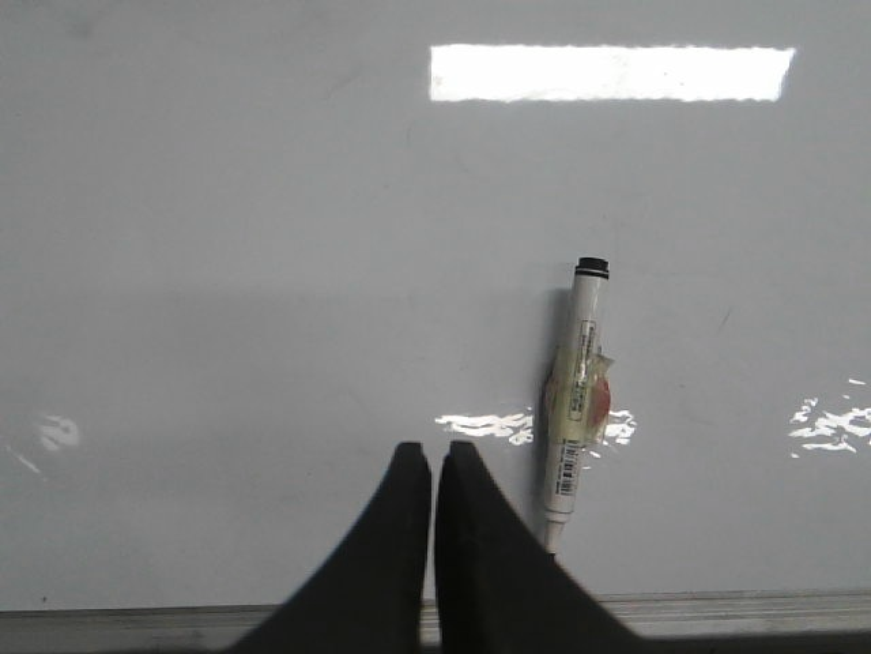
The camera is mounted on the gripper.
Q1. Project the fingertip-to-marker vector onto the approach axis: how long is it in centimetres? Just the number.
A1. 16.2

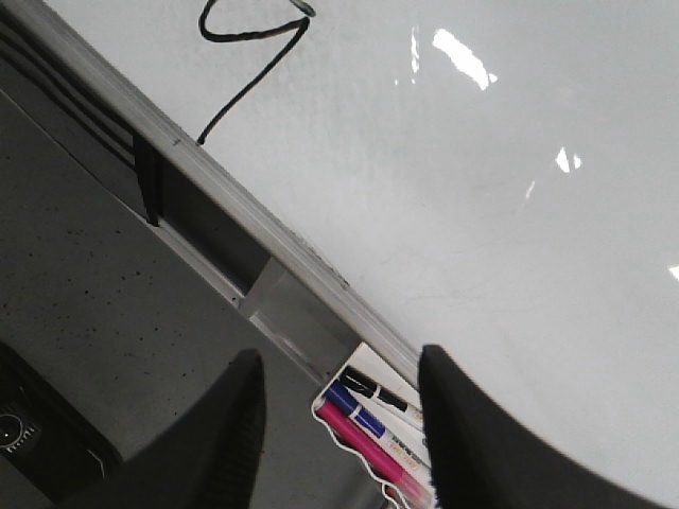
Q2. Project the fingertip-to-marker at (359, 382) vector onto the approach axis: how long is it in centimetres? Just the number.
A2. 28.7

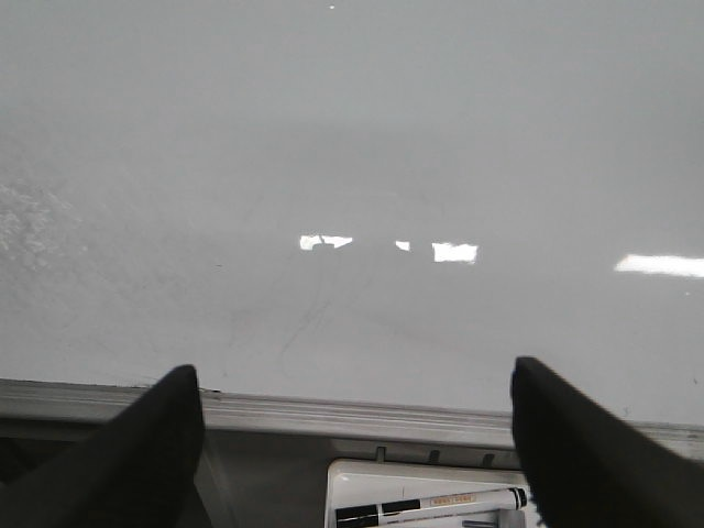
Q3. Project the fingertip-to-marker at (397, 512) vector onto the approach axis: how long is it in centimetres? Just the number.
A3. 20.7

